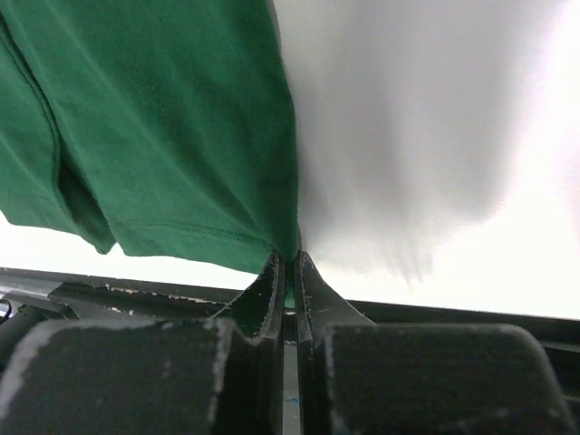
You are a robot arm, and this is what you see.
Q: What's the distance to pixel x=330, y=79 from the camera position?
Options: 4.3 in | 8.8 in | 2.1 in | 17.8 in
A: 4.3 in
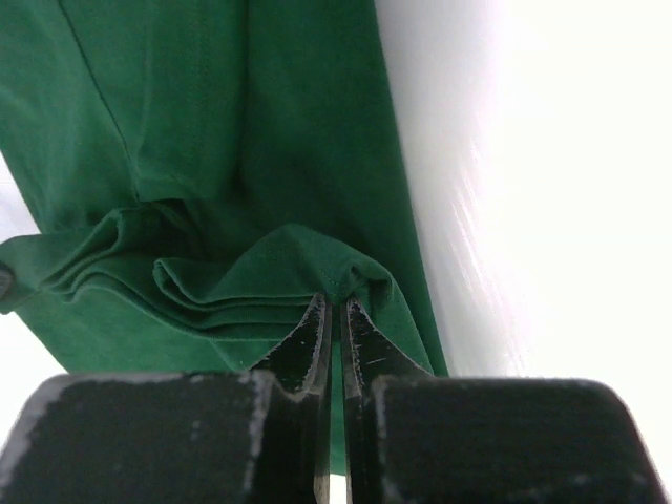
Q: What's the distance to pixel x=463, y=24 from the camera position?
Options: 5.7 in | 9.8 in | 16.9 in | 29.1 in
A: 5.7 in
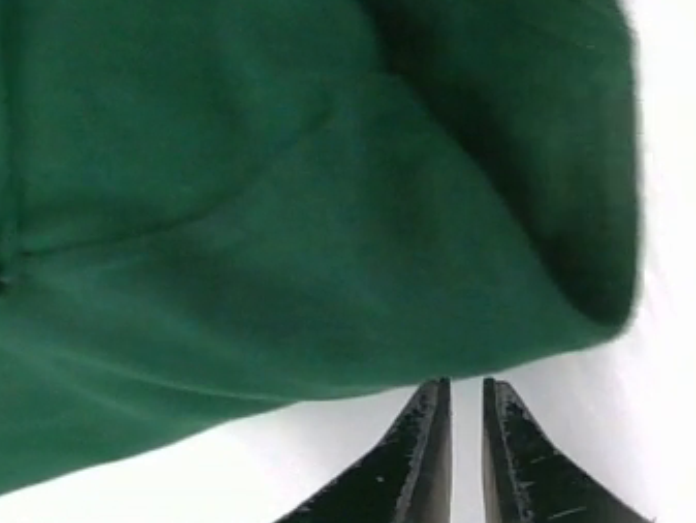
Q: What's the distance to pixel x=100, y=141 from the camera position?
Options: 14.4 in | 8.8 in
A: 8.8 in
